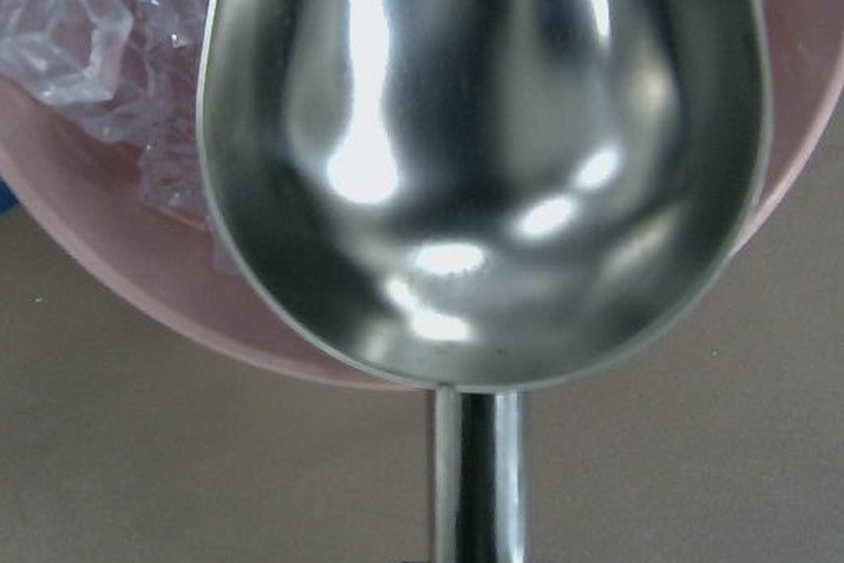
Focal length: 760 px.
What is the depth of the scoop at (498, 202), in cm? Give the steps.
Actual size ~ 9.5 cm
Edges: (210, 202), (753, 202)
Apparent size = 753 - 210 = 543 px
Distance from the camera = focal length * actual size / apparent size = 760 * 9.5 / 543 = 13.3 cm
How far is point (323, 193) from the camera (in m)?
0.139
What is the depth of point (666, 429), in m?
0.273
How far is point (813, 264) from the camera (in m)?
0.274
